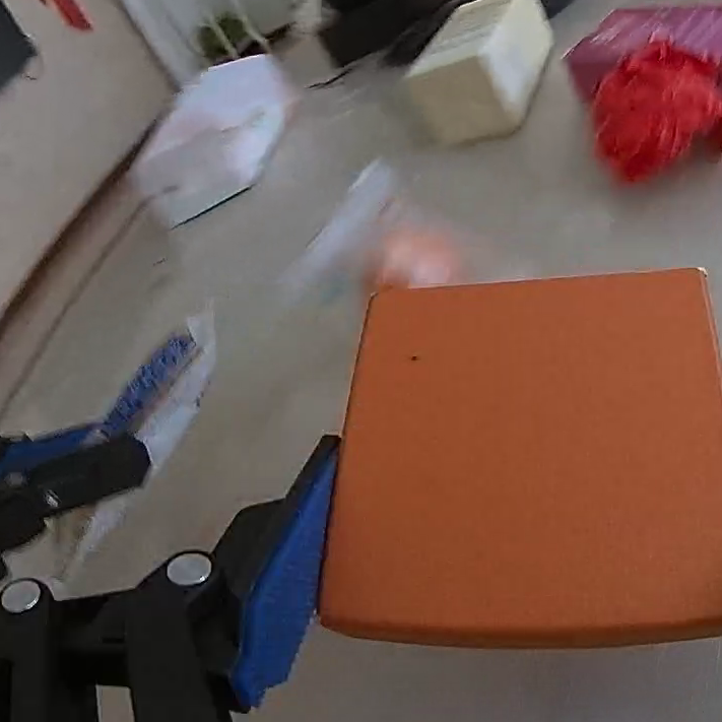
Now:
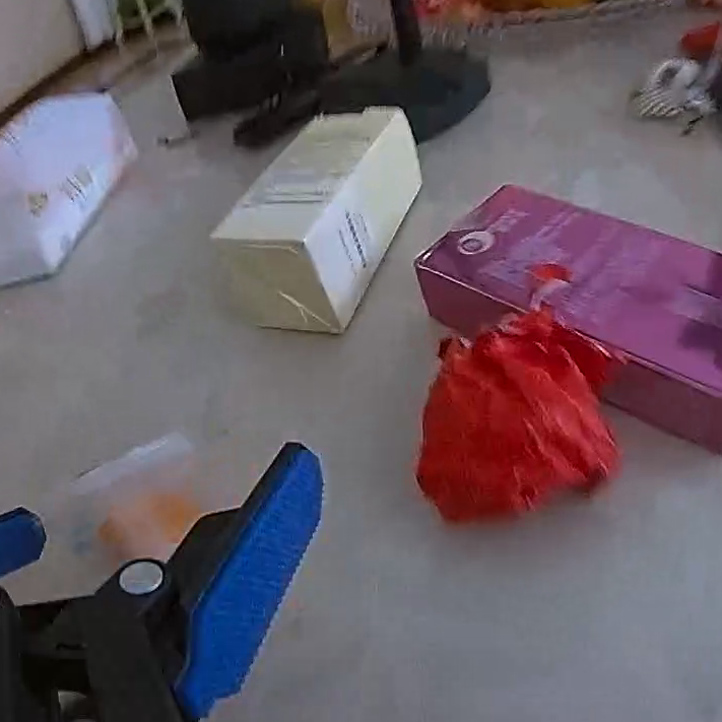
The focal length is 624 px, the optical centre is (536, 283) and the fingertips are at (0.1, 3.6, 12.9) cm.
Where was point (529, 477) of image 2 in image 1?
[671, 123]
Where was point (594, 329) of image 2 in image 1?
[697, 49]
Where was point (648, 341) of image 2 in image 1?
out of view
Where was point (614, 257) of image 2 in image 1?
[703, 19]
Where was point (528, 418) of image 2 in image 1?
[662, 93]
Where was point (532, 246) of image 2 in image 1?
[644, 28]
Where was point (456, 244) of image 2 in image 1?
[590, 42]
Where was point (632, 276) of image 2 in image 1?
[717, 24]
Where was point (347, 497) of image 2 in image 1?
[546, 204]
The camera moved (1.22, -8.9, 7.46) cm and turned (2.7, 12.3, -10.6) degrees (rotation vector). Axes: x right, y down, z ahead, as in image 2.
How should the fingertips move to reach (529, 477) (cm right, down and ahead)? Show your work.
Match in image 1: (671, 123)
Lens distortion: small
Corrected for the turn = (671, 123) rotated by (-2.7, -12.3, 10.6) degrees = (558, 172)
Shift in y = 172 - 477 = -305 px
Pixels from centre = 172 - 283 = -111 px
Depth = (focal length · move down - pixels from centre · move ahead) / shift = (624 · (-8.9) - (-111) · 7.46) / (-305) = (-5553.6 - (-828.06)) / (-305) = -4725.54 / (-305) = 15.5 cm
Right of the camera ≈ -0.2 cm
Down from the camera ≈ 5.0 cm
From the fingertips = (right, down, depth) - fingertips = (-0.2, 5.0, 15.5) - (0.1, 3.6, 12.9) = (-0.3, 1.4, 2.6) cm
Between the fingers? no
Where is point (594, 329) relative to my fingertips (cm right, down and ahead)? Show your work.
Match in image 1: (697, 49)
Lens distortion: too large to triangulate
Estimated depth ≈ 18.1 cm
Right of the camera = (x - centre x) · depth / focal length = (594 - 536) · 18.1 / 624 = 1.7 cm
Down from the camera = (y - centre y) · depth / focal length = (329 - 283) · 18.1 / 624 = 1.3 cm
From the fingertips = (right, down, depth) - fingertips = (1.7, 1.3, 18.1) - (0.1, 3.6, 12.9) = (1.6, -2.3, 5.2) cm
Between the fingers? no
